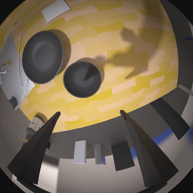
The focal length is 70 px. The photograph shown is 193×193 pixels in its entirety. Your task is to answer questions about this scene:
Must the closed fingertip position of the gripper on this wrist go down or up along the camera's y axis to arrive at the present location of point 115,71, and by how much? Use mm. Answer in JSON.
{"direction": "up", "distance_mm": 98}

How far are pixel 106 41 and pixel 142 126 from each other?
2516mm

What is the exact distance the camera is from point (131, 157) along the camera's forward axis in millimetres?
1663

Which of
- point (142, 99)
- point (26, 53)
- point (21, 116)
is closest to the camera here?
point (26, 53)

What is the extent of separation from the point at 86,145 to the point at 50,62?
281.1 centimetres

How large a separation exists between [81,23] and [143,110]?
193.5cm

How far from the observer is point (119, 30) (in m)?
0.139

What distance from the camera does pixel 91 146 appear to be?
2.299 meters

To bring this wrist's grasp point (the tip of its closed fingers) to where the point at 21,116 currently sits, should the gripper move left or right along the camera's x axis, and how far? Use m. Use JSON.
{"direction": "left", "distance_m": 0.683}

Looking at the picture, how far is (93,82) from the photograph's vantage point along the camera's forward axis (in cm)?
20.3

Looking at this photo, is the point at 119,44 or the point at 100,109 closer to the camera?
the point at 119,44

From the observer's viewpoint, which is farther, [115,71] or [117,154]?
[117,154]

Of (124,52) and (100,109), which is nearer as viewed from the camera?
(124,52)

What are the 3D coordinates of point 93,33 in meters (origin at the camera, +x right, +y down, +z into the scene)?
(-0.008, -0.161, 0.144)

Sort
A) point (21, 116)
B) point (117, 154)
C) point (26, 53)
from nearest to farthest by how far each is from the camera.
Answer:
point (26, 53)
point (21, 116)
point (117, 154)

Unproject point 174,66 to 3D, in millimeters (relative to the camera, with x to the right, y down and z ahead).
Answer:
(357, -136, 184)

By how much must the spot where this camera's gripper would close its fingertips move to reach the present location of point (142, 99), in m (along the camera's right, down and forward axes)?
(0.195, -0.018, 0.130)

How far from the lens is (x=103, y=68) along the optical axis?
0.193 meters

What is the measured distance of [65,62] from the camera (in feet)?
0.581

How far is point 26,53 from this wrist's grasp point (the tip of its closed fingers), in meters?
0.252

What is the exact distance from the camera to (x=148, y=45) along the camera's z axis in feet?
0.512

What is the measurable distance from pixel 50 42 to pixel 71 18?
8.9cm

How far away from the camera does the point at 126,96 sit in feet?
0.796

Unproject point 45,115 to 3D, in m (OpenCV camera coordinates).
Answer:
(-0.226, 0.084, 0.267)

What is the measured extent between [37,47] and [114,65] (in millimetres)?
239

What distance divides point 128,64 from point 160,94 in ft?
0.741

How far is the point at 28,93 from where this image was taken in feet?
0.688
